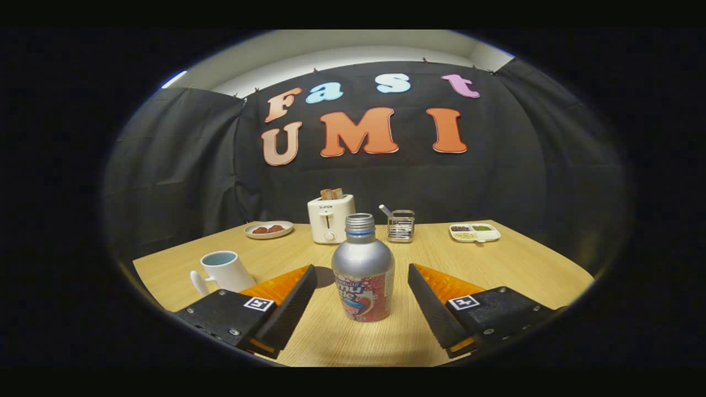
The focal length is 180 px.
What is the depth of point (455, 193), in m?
0.800
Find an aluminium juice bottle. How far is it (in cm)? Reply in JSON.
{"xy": [362, 270], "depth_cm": 17.5}
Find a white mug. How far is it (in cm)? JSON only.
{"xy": [223, 270], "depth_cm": 19.8}
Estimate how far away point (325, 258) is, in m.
0.422
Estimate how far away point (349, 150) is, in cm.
86.3
